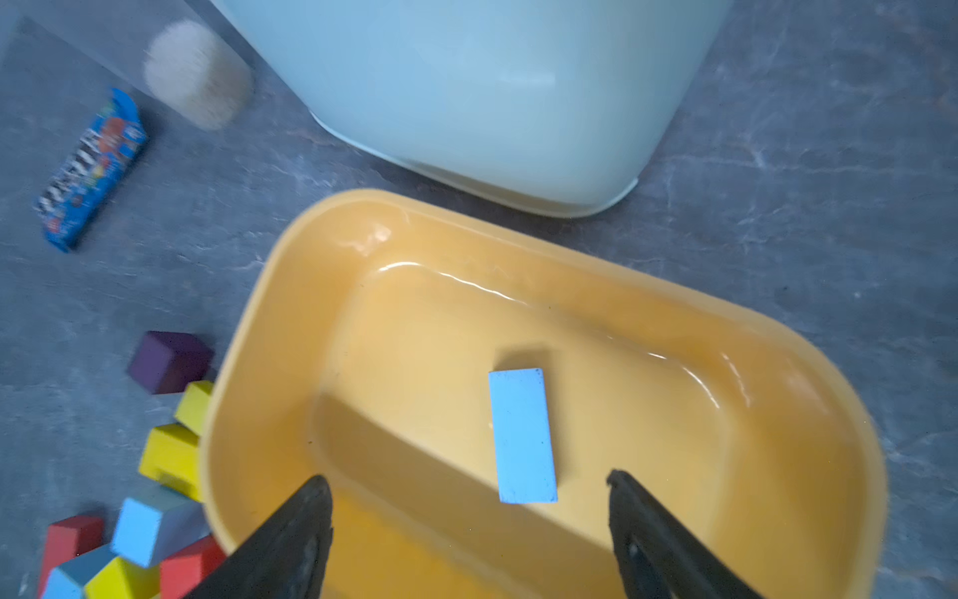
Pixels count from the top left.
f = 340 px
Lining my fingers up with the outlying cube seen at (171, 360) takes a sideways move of 0.19 meters to the left.
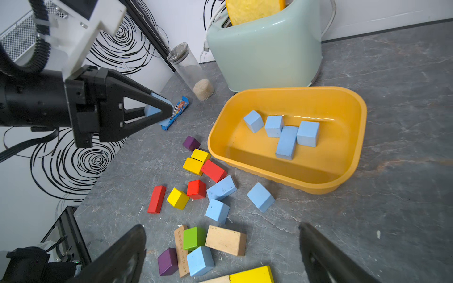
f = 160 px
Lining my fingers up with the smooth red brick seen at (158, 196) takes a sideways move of 0.16 meters to the left.
